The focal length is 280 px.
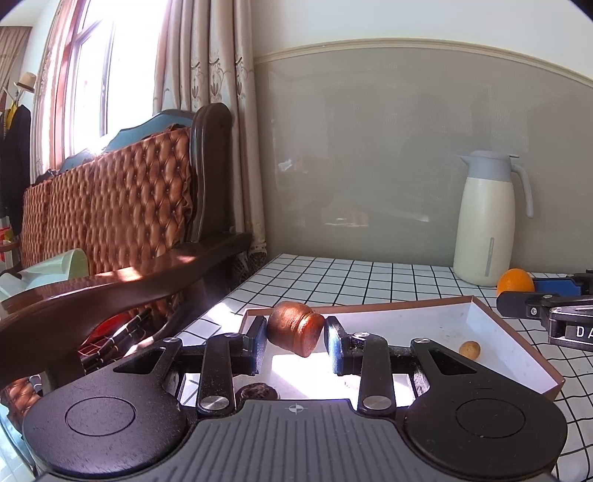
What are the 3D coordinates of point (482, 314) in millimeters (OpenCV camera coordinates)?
(258, 80, 315)

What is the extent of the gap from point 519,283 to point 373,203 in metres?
0.51

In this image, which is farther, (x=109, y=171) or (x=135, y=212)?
(x=109, y=171)

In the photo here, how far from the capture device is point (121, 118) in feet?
3.29

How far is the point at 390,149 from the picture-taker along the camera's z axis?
590 millimetres

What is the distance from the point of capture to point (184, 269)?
0.46m

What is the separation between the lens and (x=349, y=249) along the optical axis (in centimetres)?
69.2

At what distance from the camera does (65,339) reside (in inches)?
9.47

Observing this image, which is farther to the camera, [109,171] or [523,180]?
[109,171]

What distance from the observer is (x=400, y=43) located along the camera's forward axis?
0.49m

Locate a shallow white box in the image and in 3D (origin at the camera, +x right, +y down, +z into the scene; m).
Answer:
(481, 315), at (0.258, 0.083, 0.316)

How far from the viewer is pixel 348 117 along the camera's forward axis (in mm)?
600

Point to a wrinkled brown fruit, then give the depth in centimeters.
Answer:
[295,329], 13.7 centimeters

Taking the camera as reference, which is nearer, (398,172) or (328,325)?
(328,325)

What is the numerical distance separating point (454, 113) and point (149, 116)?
0.87 meters

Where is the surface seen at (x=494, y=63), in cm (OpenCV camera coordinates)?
(48.8, -47.3, 41.8)

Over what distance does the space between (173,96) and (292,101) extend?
1.123ft

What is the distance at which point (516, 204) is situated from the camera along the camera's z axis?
50.7cm

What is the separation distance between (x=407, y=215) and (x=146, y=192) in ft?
2.12
